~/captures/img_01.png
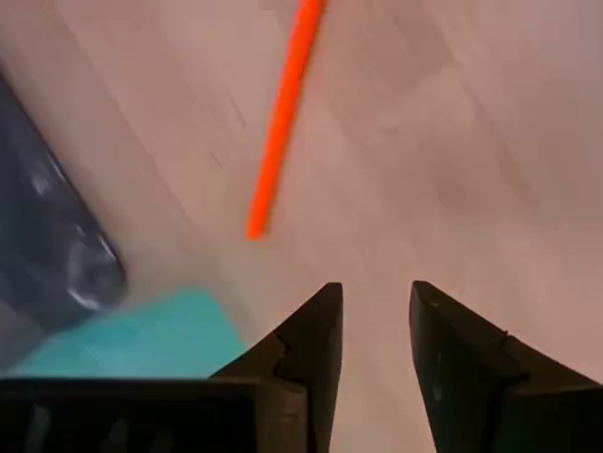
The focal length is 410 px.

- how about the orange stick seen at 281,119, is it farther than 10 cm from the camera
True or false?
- true
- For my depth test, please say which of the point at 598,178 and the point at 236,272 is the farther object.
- the point at 236,272
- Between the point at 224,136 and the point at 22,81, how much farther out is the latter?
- 5.5 cm
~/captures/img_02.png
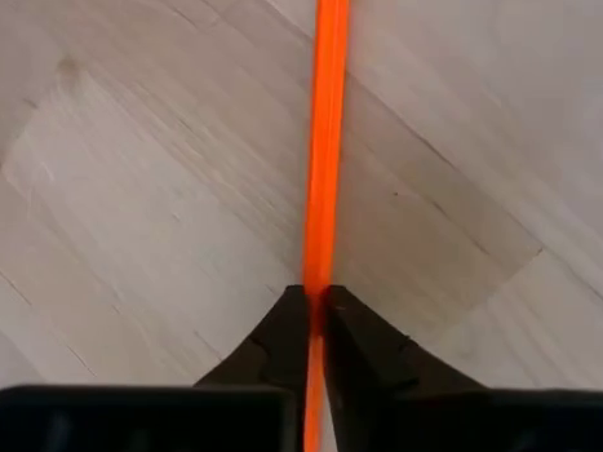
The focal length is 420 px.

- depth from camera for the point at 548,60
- 8.1 cm
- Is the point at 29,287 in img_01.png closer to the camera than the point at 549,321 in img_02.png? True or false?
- false
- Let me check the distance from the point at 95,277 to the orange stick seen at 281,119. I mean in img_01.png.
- 17.0 cm
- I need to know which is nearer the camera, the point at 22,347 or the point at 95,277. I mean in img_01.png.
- the point at 95,277
